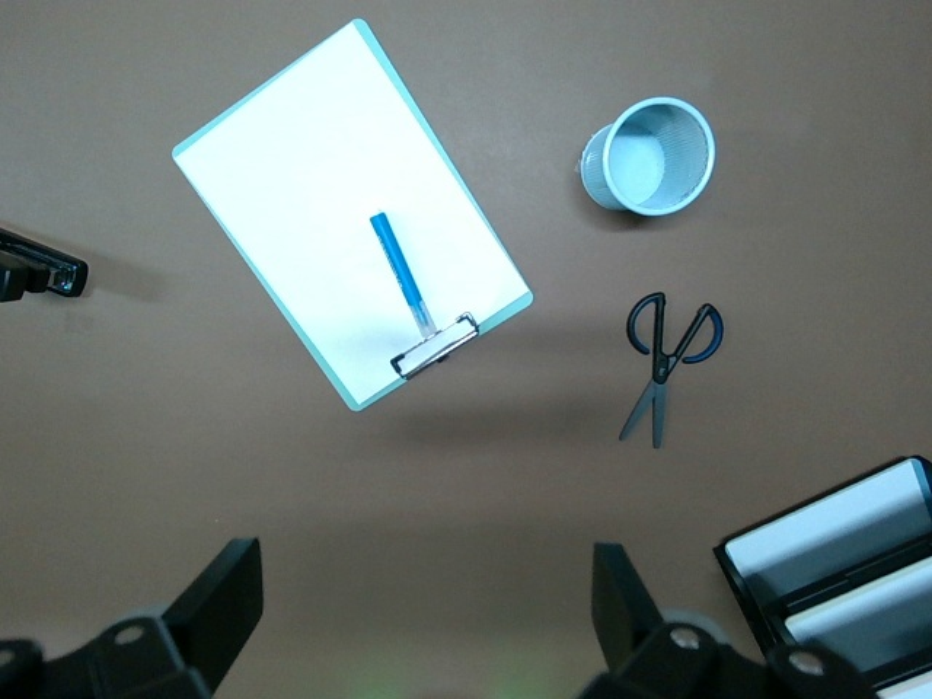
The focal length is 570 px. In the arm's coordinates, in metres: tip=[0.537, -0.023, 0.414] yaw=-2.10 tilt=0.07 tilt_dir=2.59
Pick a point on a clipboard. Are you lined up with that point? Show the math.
Clipboard: pixel (351, 203)
Going straight down, the gripper lands at: (455, 337)
Offset right in the picture ≈ -0.097 m
Offset up in the picture ≈ 0.133 m
Picture right, in the arm's axes = (cos(yaw), sin(yaw)) = (cos(-2.10), sin(-2.10)) = (-0.505, -0.863)
Picture up, in the arm's axes = (-sin(yaw), cos(yaw)) = (0.863, -0.505)
Move = offset right × picture right + offset up × picture up = -0.097 × (-0.505, -0.863) + 0.133 × (0.863, -0.505) = (0.164, 0.017) m
Goal = tip + move = (0.537, -0.023) + (0.164, 0.017) = (0.701, -0.006) m
Length of the move = √(0.164² + 0.017²) = 0.165 m
Lined up (within 0.02 m)? 0.165 ≥ 0.02, so no
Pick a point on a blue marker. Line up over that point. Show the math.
Blue marker: pixel (401, 273)
Going straight down, the gripper lands at: (455, 337)
Offset right in the picture ≈ -0.051 m
Offset up in the picture ≈ 0.065 m
Picture right, in the arm's axes = (cos(yaw), sin(yaw)) = (cos(-2.10), sin(-2.10)) = (-0.505, -0.863)
Picture up, in the arm's axes = (-sin(yaw), cos(yaw)) = (0.863, -0.505)
Move = offset right × picture right + offset up × picture up = -0.051 × (-0.505, -0.863) + 0.065 × (0.863, -0.505) = (0.082, 0.011) m
Goal = tip + move = (0.537, -0.023) + (0.082, 0.011) = (0.619, -0.012) m
Length of the move = √(0.082² + 0.011²) = 0.083 m
Lined up already (within 0.02 m)? 0.083 ≥ 0.02, so no
